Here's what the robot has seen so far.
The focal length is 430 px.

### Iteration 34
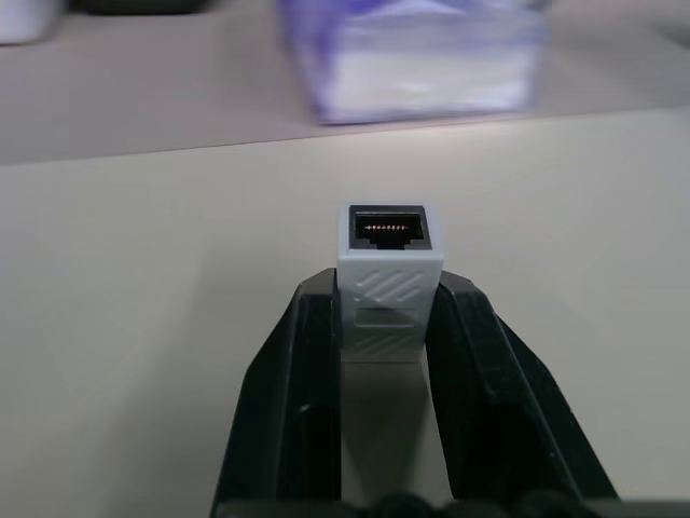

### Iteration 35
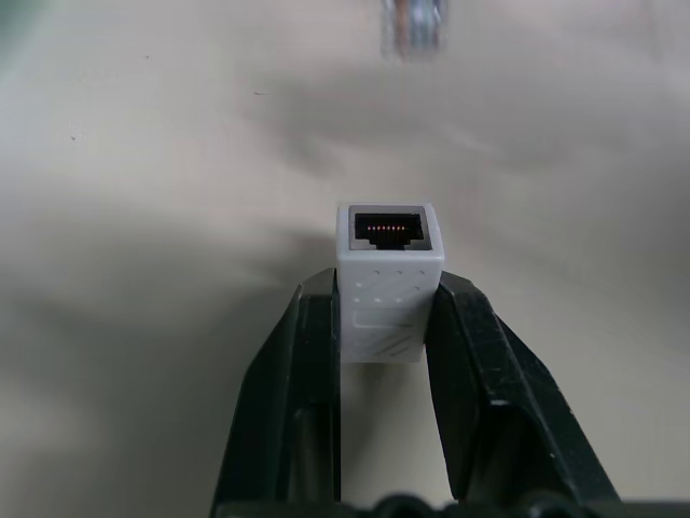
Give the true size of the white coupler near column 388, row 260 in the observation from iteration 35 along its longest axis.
36 millimeters or so.
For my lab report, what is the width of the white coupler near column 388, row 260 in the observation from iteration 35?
Approximately 20 millimeters.
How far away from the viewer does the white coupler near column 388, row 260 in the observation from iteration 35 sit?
81 millimeters from the camera.
